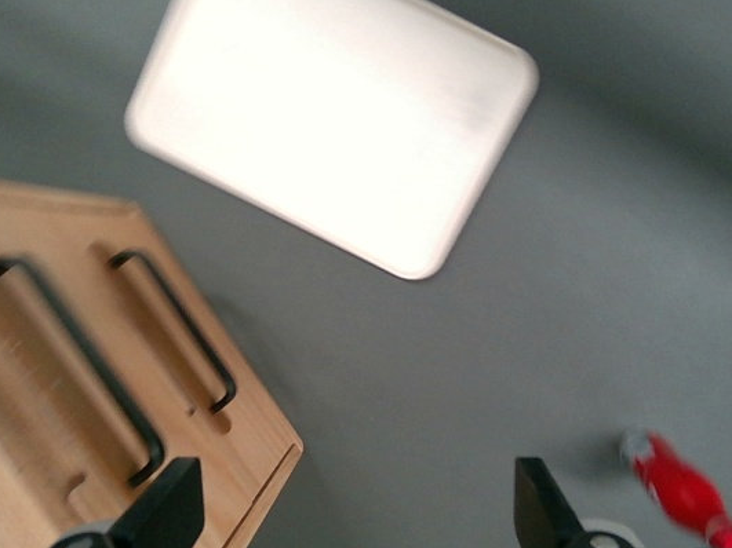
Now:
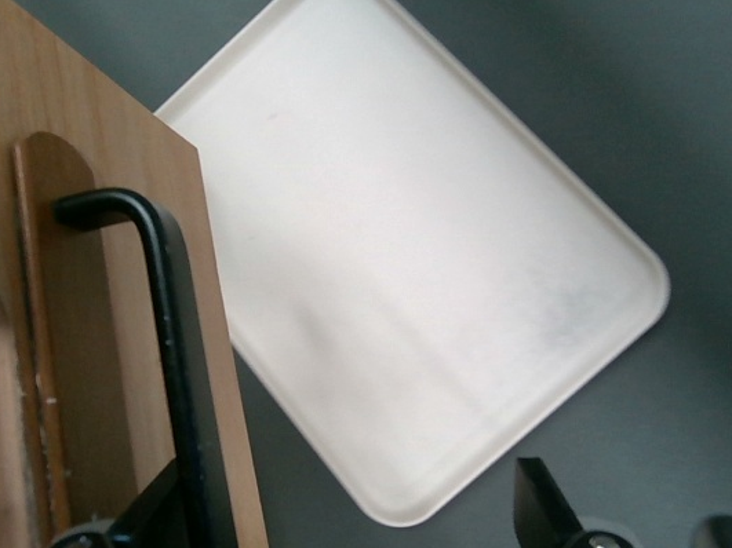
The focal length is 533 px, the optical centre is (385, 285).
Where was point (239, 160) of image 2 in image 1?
[219, 80]
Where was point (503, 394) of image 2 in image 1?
[455, 172]
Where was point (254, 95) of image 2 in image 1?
[210, 28]
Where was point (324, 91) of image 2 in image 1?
[260, 8]
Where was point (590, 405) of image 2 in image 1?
[510, 158]
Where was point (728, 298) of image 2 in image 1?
[572, 59]
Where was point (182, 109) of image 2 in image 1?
[160, 57]
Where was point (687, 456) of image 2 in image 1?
[575, 167]
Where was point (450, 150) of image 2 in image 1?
[365, 22]
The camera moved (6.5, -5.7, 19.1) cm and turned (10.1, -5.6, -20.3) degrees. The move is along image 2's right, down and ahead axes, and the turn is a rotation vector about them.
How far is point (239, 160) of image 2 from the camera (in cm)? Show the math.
Match in image 1: (219, 80)
Lens distortion: small
With the camera's turn undone = (219, 80) rotated by (-10.1, 5.6, 20.3) degrees = (340, 151)
Parallax in x = 340 - 239 = 101 px
Pixels from centre = 340 - 385 = -45 px
Depth = (focal length * move right - pixels from centre * move ahead) / parallax = (533 * 6.5 - (-45) * 19.1) / 101 = (3464.5 - (-859.5)) / 101 = 4324 / 101 = 42.8 cm
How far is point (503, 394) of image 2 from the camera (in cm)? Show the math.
Match in image 1: (455, 172)
Lens distortion: small
With the camera's turn undone = (455, 172) rotated by (-10.1, 5.6, 20.3) degrees = (525, 305)
Parallax in y = 305 - 394 = -89 px
Pixels from centre = 305 - 285 = 20 px
Depth = (focal length * move down - pixels from centre * move ahead) / parallax = (533 * (-5.7) - 20 * 19.1) / (-89) = (-3038.1 - 382) / (-89) = -3420.1 / (-89) = 38.4 cm
